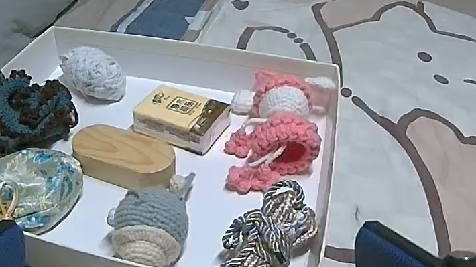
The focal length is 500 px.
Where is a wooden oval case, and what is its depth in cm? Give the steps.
Location: (124, 160)
Edges: (114, 185), (131, 130)
Size in the image = sqrt((131 - 114)^2 + (185 - 130)^2) = 58 px
True size: about 4.8 cm
Depth = focal length * true size / size in the image = 500 * 4.8 / 58 = 41.4 cm
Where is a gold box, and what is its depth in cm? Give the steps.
Location: (181, 120)
Edges: (137, 104), (223, 131)
Size in the image = sqrt((223 - 137)^2 + (131 - 104)^2) = 90 px
True size: about 7.8 cm
Depth = focal length * true size / size in the image = 500 * 7.8 / 90 = 43.3 cm
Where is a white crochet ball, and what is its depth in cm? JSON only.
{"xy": [94, 74], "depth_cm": 46.7}
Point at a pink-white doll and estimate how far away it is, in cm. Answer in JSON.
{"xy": [281, 96], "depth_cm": 42.2}
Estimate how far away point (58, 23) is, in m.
0.643
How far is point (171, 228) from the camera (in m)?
0.314
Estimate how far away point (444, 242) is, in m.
0.344
